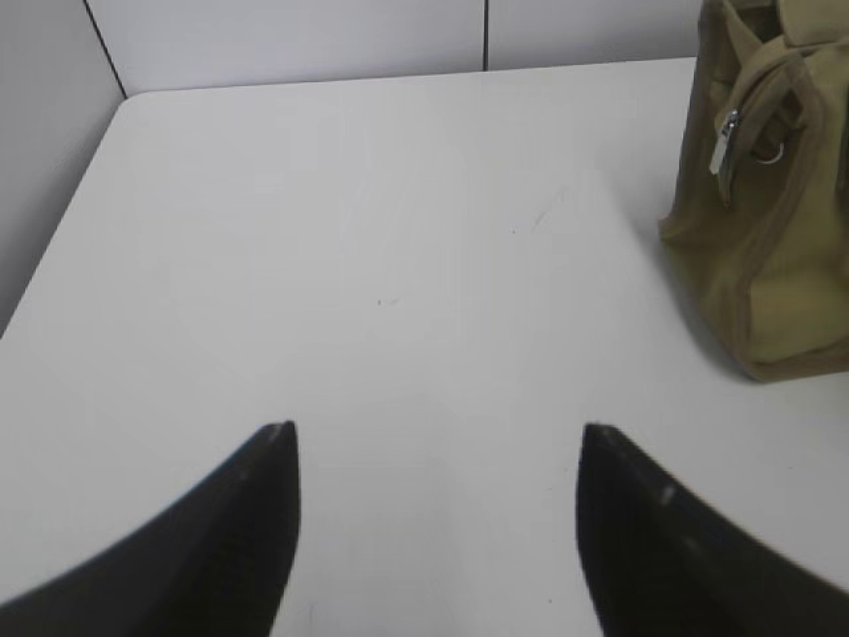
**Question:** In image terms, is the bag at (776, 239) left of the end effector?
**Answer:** no

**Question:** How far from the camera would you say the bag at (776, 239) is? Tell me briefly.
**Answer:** Close to 36.5 cm.

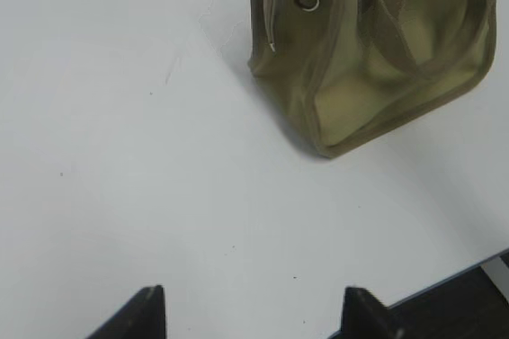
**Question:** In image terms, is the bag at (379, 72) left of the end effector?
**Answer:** no

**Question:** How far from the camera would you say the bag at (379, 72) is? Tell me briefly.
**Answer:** Close to 39.3 cm.

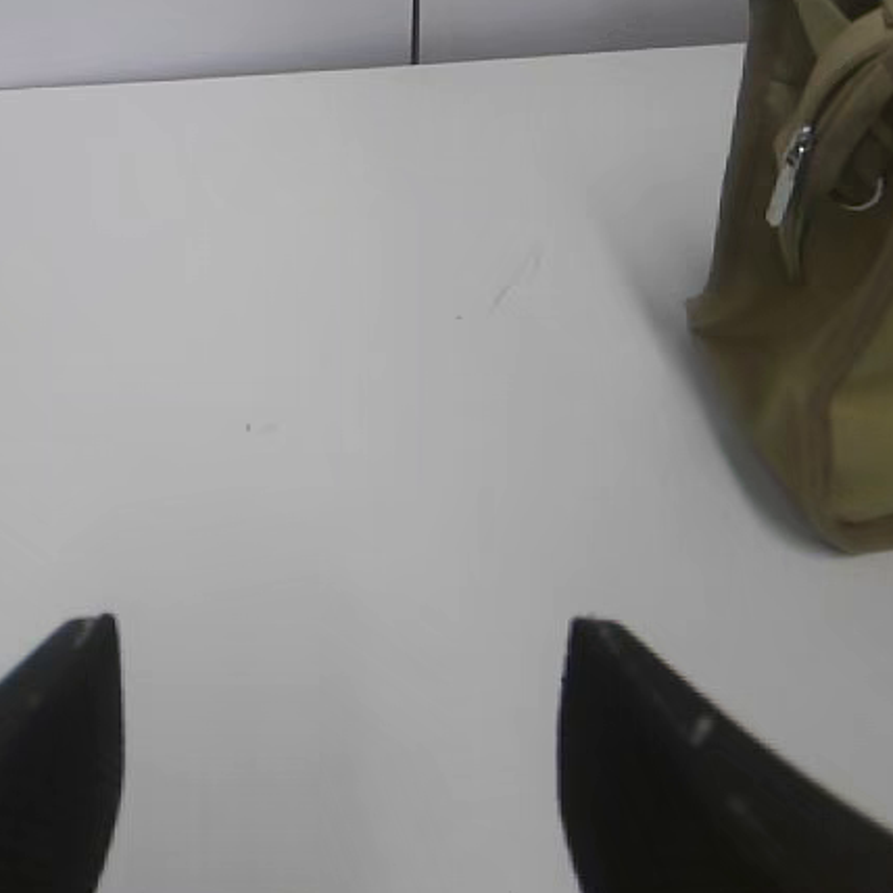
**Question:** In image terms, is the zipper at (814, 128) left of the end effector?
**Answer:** no

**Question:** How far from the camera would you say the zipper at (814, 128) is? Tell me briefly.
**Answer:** Close to 36.5 cm.

